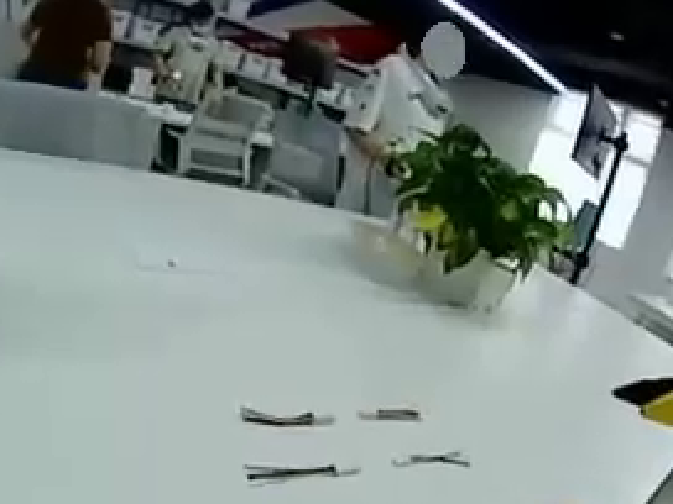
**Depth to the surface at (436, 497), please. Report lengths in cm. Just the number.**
40.8

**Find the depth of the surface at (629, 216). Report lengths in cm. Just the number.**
530.0

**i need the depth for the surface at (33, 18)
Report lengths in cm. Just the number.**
206.6

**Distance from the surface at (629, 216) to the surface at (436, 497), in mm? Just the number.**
5932

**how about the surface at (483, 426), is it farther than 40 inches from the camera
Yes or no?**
no

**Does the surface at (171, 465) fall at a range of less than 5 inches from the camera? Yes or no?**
no

